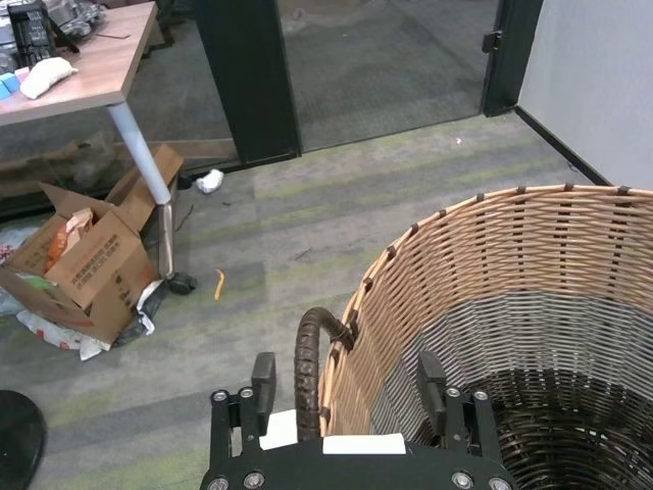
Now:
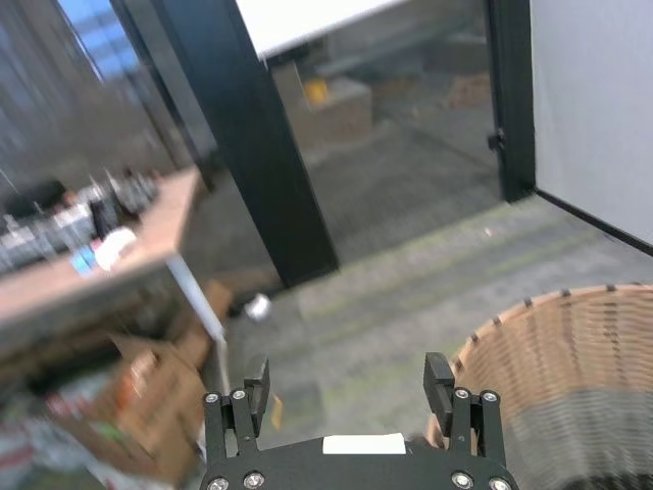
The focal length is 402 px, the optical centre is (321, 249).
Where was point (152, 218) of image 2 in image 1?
[94, 54]
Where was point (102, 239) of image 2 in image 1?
[30, 68]
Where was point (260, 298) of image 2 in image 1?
[214, 172]
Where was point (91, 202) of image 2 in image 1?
[10, 9]
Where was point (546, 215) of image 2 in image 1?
[518, 134]
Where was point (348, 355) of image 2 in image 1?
[298, 242]
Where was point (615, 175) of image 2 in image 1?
[598, 102]
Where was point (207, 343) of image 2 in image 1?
[150, 206]
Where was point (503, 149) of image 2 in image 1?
[496, 55]
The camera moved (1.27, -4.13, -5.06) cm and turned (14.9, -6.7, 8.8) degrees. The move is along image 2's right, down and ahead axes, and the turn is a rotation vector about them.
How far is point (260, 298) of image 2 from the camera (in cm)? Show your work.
Same point in image 1: (214, 172)
Lens distortion: small
With the camera's turn undone = (214, 172) rotated by (-14.9, 6.7, -8.8) degrees = (262, 291)
Shift in y = 291 − 298 = -7 px, too small to triangulate
Depth ≈ 185.9 cm
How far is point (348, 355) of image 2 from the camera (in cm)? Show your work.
Same point in image 1: (298, 242)
Lens distortion: small
With the camera's turn undone = (298, 242) rotated by (-14.9, 6.7, -8.8) degrees = (353, 348)
Shift in y = 348 − 355 = -7 px, too small to triangulate
Depth ≈ 150.0 cm
